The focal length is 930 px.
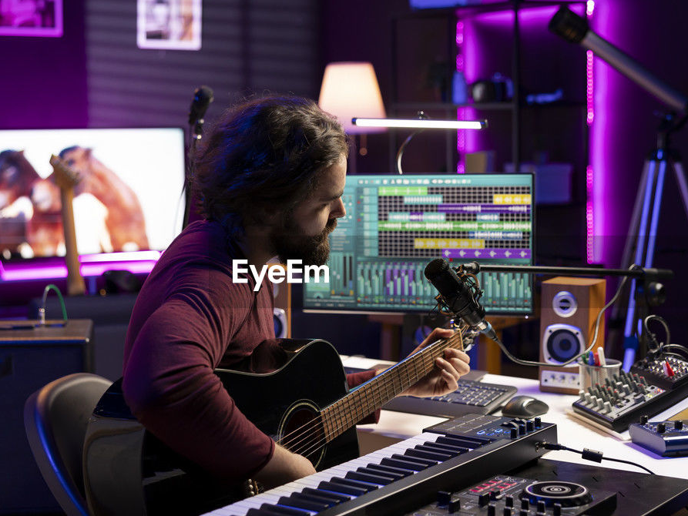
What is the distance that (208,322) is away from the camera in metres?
1.49

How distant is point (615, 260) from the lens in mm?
4537

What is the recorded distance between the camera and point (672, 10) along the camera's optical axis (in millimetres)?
4223

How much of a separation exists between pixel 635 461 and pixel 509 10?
3.30 meters

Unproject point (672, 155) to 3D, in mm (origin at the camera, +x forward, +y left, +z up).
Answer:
(3964, -1404, 440)

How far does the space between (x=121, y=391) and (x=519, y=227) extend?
130 centimetres

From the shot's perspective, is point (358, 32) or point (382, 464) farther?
point (358, 32)

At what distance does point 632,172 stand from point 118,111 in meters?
2.74

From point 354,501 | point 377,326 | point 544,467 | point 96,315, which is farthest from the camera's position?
point 377,326

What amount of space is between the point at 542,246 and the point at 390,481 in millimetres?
3615

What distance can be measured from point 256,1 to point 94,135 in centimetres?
131

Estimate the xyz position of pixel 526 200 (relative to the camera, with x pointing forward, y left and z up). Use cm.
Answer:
(245, -48, 15)

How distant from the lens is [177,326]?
142 centimetres

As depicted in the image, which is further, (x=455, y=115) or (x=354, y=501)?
(x=455, y=115)

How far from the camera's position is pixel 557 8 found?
466cm

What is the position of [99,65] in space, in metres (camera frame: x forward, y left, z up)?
(5.10, 1.33, 1.05)

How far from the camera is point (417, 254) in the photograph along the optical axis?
250 cm

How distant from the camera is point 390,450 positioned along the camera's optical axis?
4.82 feet

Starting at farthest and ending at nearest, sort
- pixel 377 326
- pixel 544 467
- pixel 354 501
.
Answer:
pixel 377 326
pixel 544 467
pixel 354 501

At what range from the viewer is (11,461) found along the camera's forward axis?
89.4 inches

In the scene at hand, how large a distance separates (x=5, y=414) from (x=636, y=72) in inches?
116

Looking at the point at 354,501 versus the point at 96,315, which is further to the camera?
the point at 96,315

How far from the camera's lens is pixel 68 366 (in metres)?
2.32
